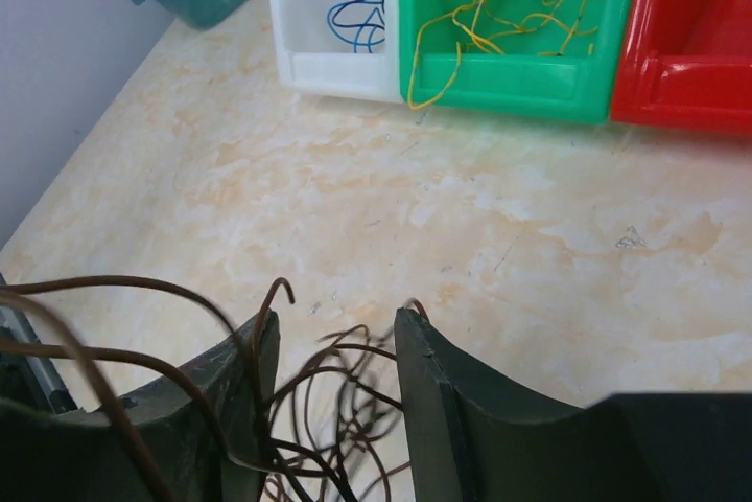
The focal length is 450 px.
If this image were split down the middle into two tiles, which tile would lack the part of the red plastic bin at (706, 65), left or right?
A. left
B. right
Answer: A
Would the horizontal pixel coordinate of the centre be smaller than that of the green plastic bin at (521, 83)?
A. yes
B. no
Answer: A
